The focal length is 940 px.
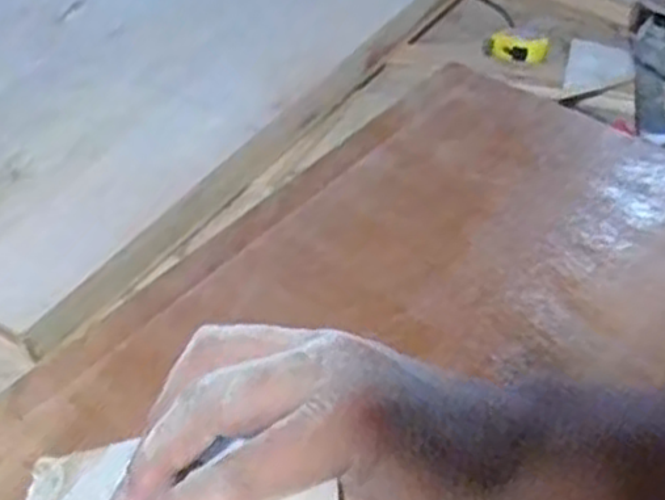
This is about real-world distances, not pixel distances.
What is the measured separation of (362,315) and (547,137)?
326 millimetres

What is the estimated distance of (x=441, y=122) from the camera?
3.385 ft

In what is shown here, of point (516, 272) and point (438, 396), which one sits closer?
point (438, 396)

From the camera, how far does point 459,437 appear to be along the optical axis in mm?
337

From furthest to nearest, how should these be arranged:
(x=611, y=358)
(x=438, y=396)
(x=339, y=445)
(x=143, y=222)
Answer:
(x=143, y=222) → (x=611, y=358) → (x=438, y=396) → (x=339, y=445)

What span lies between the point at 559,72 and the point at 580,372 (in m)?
0.50

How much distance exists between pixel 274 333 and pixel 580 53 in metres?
0.94

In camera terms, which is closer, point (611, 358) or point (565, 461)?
point (565, 461)

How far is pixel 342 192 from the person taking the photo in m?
0.95

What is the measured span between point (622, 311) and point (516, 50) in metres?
0.44

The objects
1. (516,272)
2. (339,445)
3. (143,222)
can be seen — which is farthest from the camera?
(143,222)

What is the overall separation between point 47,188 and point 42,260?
3.13 inches

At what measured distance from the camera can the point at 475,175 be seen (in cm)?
97.7

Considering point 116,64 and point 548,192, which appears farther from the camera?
point 116,64

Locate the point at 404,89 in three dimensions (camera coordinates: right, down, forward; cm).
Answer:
(8.9, -19.1, 117.1)

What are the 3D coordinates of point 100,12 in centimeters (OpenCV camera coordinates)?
(-28.2, -28.5, 122.1)

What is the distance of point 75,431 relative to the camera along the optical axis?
75.8cm

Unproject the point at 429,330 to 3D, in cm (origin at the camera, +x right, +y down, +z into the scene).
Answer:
(8.7, 7.2, 82.9)

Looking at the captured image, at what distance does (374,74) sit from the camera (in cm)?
117.4

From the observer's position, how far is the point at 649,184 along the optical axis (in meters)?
0.94

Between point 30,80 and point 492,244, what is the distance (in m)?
0.61

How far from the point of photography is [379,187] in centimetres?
95.8

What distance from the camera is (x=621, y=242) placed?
2.937 ft
